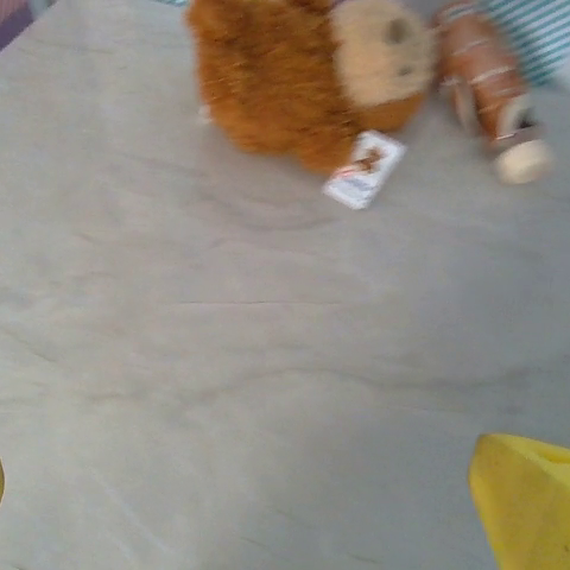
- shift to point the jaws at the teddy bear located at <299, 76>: right 45 mm / up 63 mm
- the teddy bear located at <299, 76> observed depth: 304 mm
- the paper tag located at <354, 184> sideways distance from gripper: right 90 mm
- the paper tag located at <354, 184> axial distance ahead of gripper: 268 mm
